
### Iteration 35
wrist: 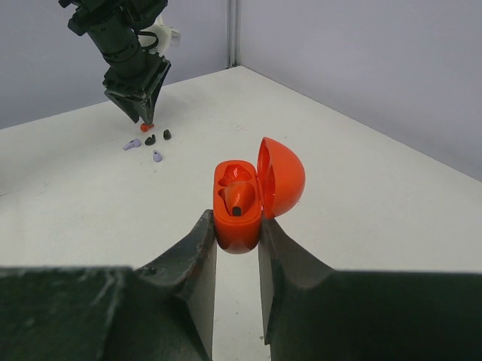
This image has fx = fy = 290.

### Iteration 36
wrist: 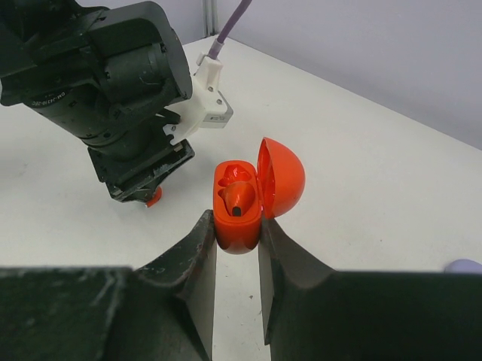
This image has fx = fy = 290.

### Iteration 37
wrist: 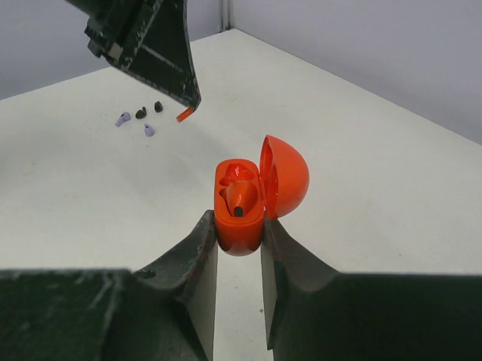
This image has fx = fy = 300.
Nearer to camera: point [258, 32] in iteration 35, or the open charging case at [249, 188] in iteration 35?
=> the open charging case at [249, 188] in iteration 35
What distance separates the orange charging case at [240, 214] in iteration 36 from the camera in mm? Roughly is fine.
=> 118 millimeters
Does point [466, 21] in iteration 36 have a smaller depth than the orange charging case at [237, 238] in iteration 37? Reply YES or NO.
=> NO
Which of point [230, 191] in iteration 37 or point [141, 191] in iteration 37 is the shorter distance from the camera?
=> point [230, 191] in iteration 37
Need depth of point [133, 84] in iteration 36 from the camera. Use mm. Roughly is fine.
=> 208 millimeters
